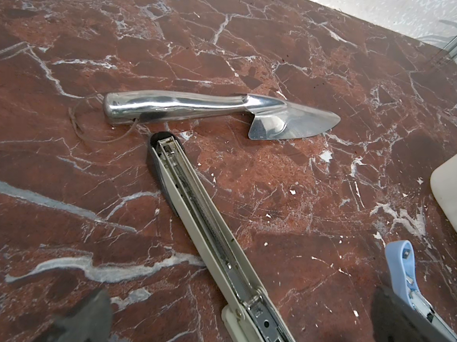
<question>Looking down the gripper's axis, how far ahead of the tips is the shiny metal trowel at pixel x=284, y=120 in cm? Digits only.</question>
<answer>22.7</answer>
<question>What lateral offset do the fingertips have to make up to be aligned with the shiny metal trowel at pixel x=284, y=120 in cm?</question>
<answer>right by 5.5</answer>
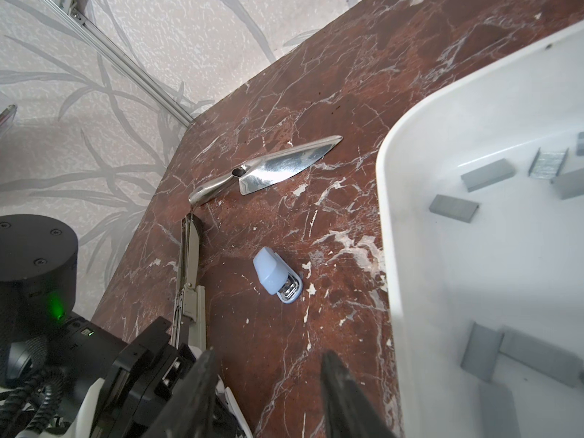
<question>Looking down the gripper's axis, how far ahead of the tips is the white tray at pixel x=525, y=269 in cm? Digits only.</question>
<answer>5.4</answer>
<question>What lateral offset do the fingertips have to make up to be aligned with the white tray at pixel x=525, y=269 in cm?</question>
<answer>right by 15.5</answer>
